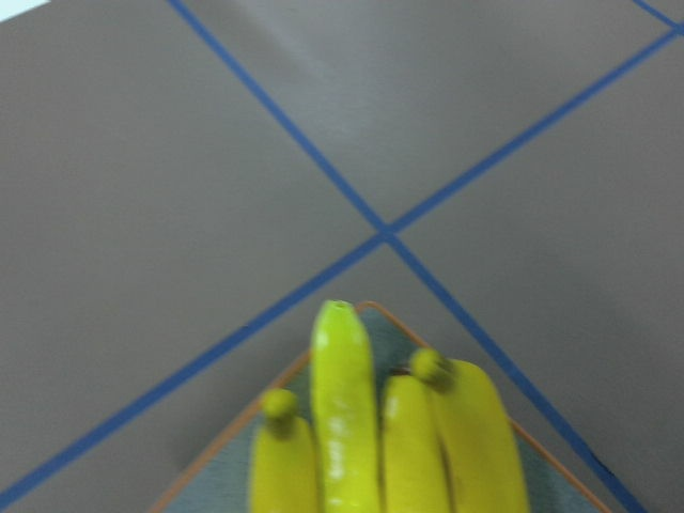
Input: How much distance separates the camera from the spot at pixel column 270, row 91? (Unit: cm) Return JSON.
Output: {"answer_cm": 45.6}
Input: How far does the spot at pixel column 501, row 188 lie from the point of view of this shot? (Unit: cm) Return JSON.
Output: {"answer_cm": 42.1}
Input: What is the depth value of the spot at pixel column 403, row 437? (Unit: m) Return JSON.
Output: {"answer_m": 0.259}
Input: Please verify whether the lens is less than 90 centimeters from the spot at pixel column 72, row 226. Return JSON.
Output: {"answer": true}
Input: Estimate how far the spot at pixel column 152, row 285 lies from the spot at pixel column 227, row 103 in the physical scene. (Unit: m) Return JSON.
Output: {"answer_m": 0.182}
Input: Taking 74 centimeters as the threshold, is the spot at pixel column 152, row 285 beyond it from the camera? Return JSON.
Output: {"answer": false}
